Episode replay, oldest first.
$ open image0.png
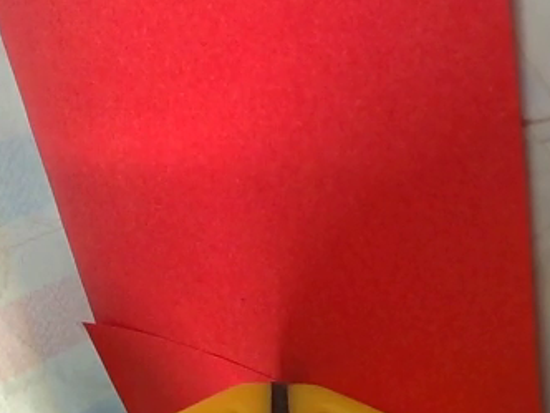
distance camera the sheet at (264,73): 7.7 cm.
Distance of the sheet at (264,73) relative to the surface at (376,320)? 3.2 cm.
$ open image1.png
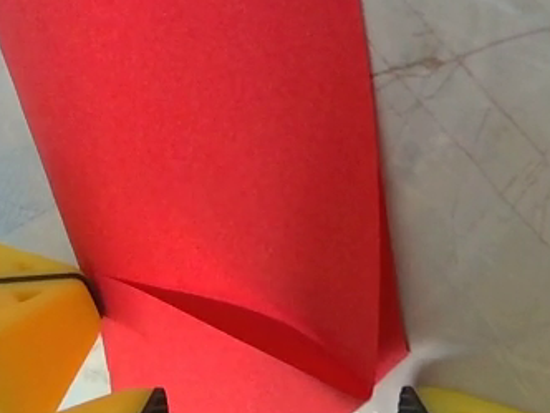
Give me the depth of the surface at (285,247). 9.8 cm.
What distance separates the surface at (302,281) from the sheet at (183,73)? 3.7 cm.
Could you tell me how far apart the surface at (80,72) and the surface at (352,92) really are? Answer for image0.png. 6.0 cm.
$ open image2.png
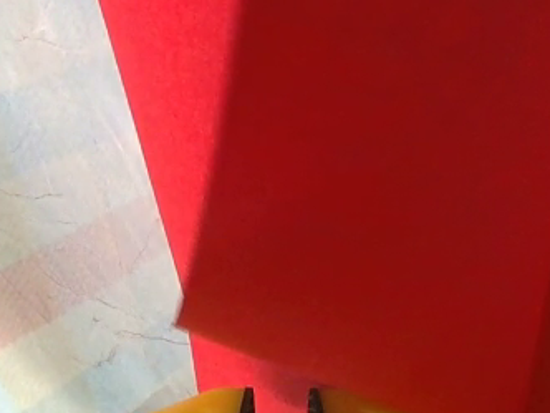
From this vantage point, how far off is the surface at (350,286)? 7.7 cm.
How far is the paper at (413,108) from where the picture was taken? 5.9 cm.
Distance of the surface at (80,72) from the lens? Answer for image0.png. 11.0 cm.
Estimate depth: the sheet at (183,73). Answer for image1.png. 10.0 cm.
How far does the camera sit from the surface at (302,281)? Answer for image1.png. 9.8 cm.
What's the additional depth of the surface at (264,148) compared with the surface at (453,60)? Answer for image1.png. 2.4 cm.
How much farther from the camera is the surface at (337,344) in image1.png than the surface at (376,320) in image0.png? 2.1 cm.
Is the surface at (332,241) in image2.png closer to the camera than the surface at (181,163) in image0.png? Yes.
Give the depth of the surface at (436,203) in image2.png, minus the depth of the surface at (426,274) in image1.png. -2.1 cm.
